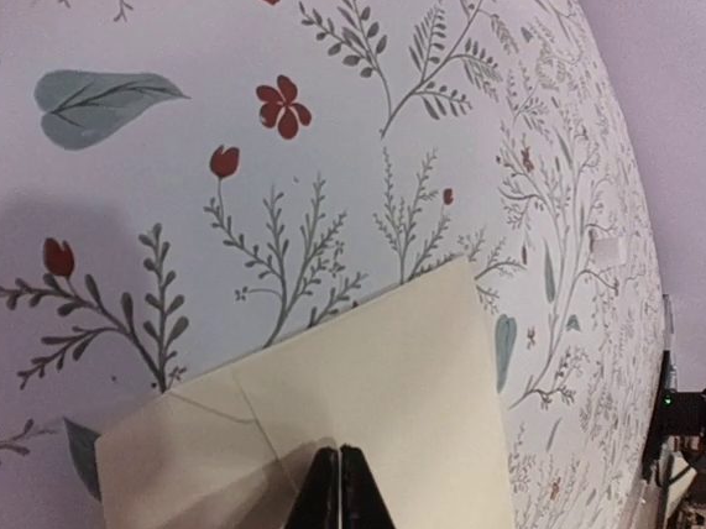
The camera sees pixel 235,30 at a depth of 9.3 cm.
Between pixel 202,377 and pixel 484,213, the lens is nearest to pixel 202,377.
Pixel 540,224 appears at a camera distance of 19.8 cm.
Measured from the camera, pixel 590,281 is 25.0 cm away.
Relative to the camera, pixel 102,126 sits at a depth of 7.1 cm.
The photo places pixel 649,141 at a depth of 47.4 cm.
